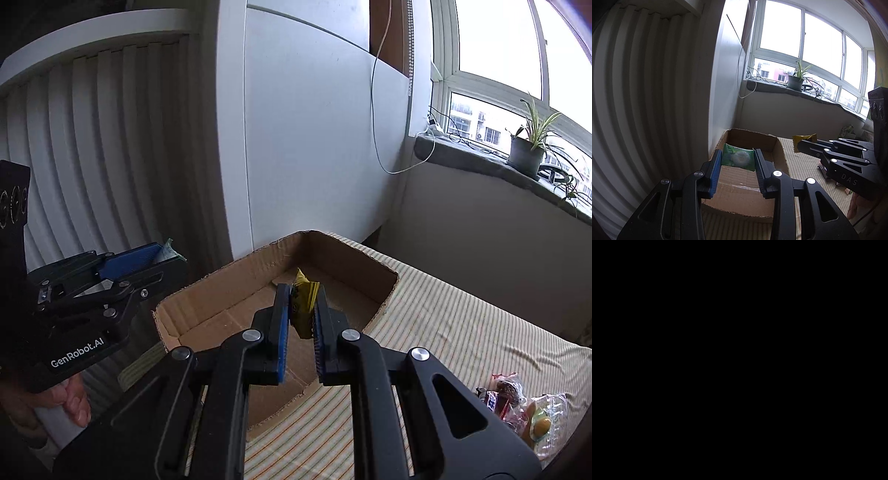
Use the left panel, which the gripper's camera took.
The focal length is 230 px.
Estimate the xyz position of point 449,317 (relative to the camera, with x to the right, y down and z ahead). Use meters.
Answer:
(0.222, 0.123, 0.264)

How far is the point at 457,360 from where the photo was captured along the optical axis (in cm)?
20.4

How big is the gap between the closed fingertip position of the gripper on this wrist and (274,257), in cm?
19.6

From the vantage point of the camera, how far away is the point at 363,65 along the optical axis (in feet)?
1.143

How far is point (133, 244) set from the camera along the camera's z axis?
0.301 m

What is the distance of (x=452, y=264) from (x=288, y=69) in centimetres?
76.6

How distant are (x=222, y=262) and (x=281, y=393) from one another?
0.681ft

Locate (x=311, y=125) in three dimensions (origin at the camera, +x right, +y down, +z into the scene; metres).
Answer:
(0.021, -0.162, 0.317)

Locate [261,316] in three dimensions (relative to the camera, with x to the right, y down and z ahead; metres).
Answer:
(-0.016, 0.036, 0.094)

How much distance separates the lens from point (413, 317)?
0.894 feet

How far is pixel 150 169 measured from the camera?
0.279 m

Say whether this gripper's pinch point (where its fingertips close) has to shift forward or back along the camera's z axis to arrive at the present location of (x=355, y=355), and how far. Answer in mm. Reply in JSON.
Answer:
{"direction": "back", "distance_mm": 59}

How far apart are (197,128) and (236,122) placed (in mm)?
56

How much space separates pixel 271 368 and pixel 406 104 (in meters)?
0.759

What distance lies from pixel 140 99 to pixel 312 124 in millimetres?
261

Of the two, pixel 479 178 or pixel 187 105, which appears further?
pixel 479 178

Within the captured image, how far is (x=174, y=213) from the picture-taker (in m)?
0.338

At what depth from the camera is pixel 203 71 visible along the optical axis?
181 millimetres

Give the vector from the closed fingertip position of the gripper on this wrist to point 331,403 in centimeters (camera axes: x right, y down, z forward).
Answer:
(3.3, 13.4, 5.1)

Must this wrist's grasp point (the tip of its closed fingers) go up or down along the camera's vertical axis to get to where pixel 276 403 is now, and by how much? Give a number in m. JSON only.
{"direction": "down", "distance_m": 0.131}

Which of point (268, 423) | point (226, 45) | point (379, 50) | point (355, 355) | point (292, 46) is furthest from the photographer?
point (379, 50)

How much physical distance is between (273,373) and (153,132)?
33.8 centimetres

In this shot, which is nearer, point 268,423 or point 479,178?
point 268,423

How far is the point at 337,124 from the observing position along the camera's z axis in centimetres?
36.6

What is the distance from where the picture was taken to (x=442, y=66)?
85.3 centimetres

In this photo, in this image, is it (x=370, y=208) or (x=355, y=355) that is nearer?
(x=355, y=355)

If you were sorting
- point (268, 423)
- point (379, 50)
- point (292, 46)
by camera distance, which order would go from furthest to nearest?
point (379, 50) → point (292, 46) → point (268, 423)
